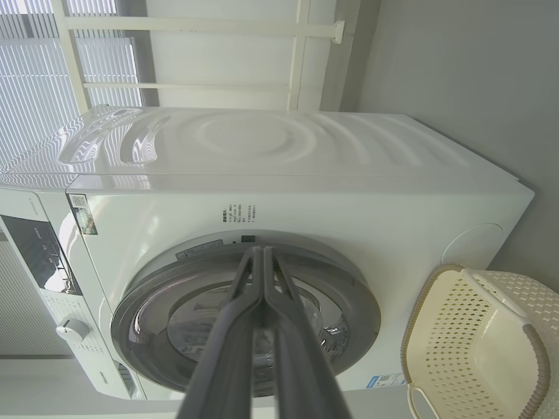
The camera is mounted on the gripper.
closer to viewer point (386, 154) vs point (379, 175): Point (379, 175)
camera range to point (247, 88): 1237 millimeters
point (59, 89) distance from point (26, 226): 1193 millimeters
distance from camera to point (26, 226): 372 millimeters
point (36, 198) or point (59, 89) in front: Point (36, 198)
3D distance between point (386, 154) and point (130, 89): 1149 millimeters
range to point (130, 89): 1223 millimeters
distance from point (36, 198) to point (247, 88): 1032 millimeters
